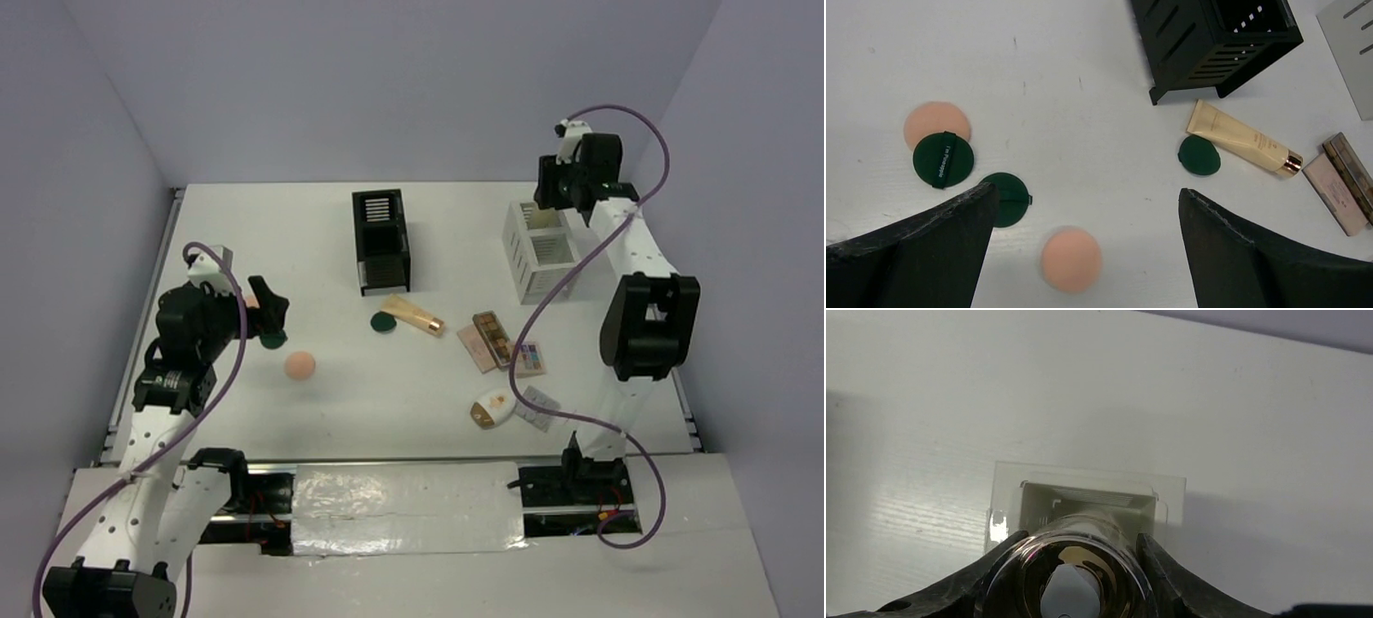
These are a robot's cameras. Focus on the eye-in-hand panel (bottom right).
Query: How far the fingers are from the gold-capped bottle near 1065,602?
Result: approx 5.1 cm
